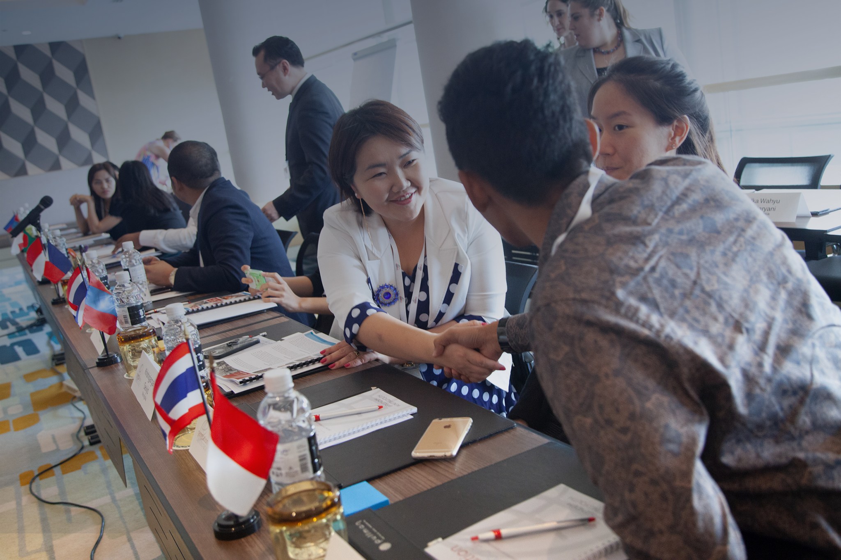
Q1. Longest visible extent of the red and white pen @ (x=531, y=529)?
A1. Looks like 0.16 metres.

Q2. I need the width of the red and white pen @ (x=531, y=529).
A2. roughly 0.01 metres

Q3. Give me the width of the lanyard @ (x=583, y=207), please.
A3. roughly 0.02 metres

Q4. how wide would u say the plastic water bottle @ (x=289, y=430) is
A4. The plastic water bottle @ (x=289, y=430): about 0.06 metres.

